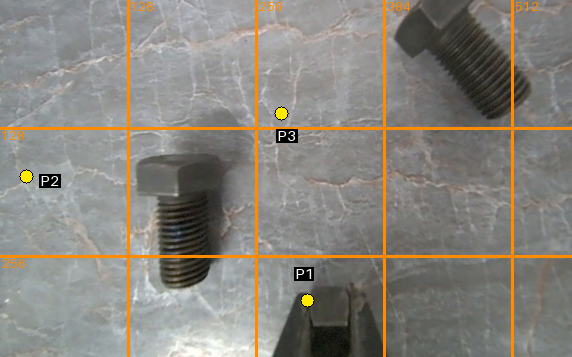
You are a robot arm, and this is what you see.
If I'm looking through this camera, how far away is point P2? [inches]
5.5 inches

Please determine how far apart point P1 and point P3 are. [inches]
2.3 inches

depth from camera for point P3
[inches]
4.2 inches

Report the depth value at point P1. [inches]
3.6 inches

